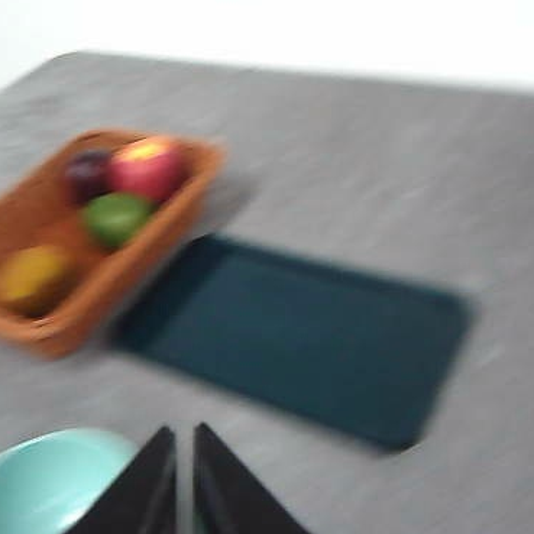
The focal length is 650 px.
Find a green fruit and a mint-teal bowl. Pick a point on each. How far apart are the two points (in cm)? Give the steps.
Green fruit: pixel (113, 216), depth ≈ 61.1 cm
Mint-teal bowl: pixel (22, 495), depth ≈ 42.8 cm
Difference in the image plane ≈ 20.8 cm
Depth difference = 61.1 − 42.8 = 18.3 cm
Distance = √(difference in the image plane² + depth difference²) = √(20.8² + 18.3²) = 27.7 cm
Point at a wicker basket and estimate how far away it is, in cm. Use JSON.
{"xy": [35, 213], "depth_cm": 68.2}
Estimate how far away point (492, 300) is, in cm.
53.0
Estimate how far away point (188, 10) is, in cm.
93.3
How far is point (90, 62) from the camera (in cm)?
104.8
